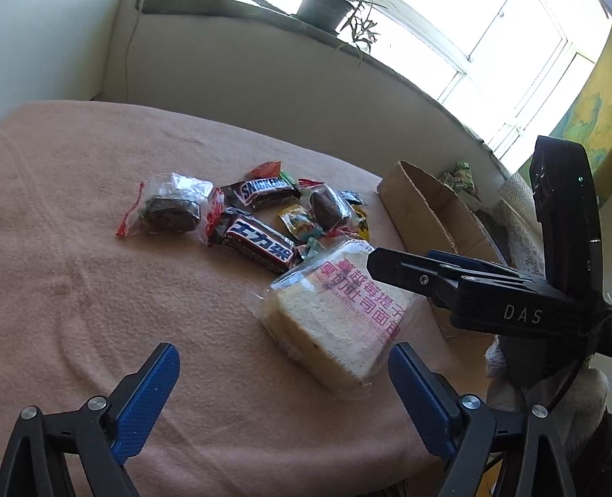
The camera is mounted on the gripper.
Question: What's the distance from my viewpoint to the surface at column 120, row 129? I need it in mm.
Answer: 245

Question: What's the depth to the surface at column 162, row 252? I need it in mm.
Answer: 179

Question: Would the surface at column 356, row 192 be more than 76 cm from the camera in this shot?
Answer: Nope

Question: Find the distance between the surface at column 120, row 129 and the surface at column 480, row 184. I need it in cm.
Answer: 127

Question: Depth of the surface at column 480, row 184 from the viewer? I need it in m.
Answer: 1.02

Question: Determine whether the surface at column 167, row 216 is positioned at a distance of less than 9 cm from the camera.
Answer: Nope

